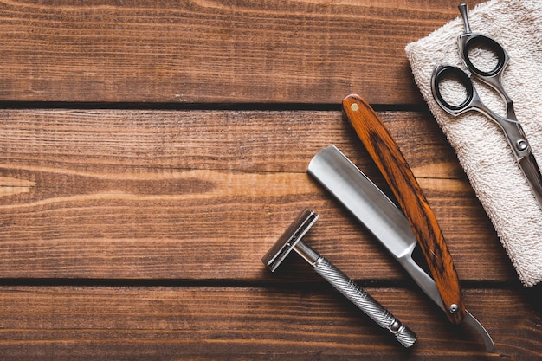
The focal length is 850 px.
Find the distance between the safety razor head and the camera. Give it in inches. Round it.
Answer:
About 19 inches from the camera.
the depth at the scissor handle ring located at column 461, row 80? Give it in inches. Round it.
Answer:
Maybe 20 inches.
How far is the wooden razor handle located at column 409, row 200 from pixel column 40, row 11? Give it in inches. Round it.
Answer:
Around 10 inches.
